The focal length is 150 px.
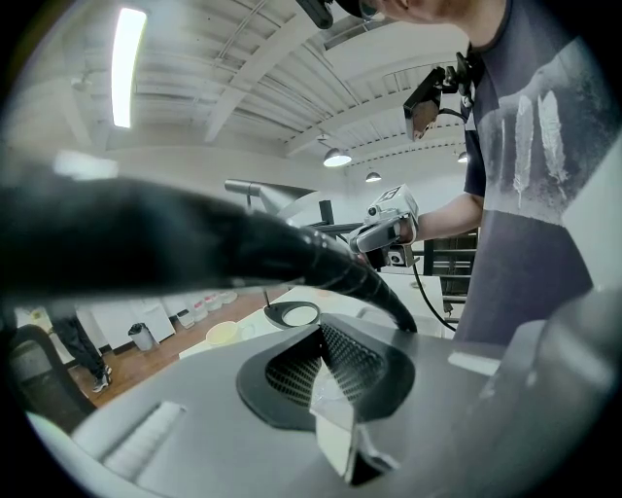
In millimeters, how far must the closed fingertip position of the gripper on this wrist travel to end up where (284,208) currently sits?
261

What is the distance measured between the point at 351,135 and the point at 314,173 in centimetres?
131.3

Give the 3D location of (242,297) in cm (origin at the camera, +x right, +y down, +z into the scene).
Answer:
(-117.4, 82.7, 218.8)

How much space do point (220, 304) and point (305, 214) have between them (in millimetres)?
2552

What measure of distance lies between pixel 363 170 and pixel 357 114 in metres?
2.618

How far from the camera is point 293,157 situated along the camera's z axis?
309.7 cm

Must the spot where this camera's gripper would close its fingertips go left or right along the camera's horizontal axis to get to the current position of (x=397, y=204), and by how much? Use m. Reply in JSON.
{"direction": "right", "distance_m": 0.145}

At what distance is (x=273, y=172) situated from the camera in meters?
2.783

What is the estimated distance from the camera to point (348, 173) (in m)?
4.590

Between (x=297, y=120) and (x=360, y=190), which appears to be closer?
(x=297, y=120)

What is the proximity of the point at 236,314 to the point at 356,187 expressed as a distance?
4.686 metres

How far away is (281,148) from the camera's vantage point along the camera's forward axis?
2811mm

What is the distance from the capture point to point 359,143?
10.320 feet

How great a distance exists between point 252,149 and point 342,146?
2.184 metres

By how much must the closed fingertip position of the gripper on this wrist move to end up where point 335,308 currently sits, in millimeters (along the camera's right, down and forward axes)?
(66, 163, 373)

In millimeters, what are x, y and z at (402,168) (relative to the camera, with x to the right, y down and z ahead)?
(2610, -2305, 3655)

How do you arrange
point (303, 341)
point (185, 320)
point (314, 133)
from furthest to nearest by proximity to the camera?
point (314, 133) → point (185, 320) → point (303, 341)

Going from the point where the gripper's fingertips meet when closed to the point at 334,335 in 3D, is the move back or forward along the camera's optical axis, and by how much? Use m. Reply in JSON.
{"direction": "back", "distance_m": 0.024}

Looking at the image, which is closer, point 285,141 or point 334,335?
point 334,335

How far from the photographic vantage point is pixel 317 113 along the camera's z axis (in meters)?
1.976

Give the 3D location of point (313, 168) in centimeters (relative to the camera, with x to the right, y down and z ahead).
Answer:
(-2.6, -205.4, 359.7)

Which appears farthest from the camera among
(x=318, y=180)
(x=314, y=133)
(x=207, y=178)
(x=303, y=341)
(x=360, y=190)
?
(x=360, y=190)

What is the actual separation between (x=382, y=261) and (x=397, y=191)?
0.140 meters

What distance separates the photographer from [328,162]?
221.5 centimetres

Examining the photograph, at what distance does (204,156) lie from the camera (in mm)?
1822

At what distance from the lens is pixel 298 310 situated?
0.504 meters

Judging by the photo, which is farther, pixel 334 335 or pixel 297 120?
pixel 297 120
